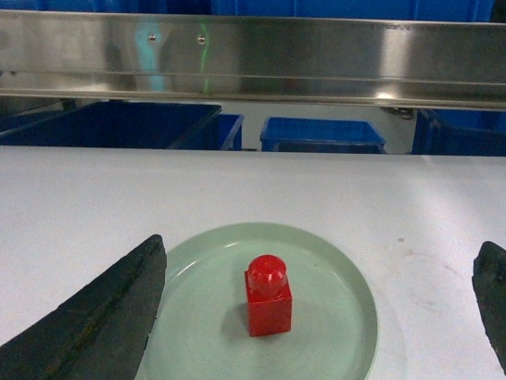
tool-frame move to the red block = left: 2cm / down: 12cm / forward: 10cm
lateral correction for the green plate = left: 7cm
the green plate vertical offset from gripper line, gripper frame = down: 17cm
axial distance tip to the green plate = 9cm
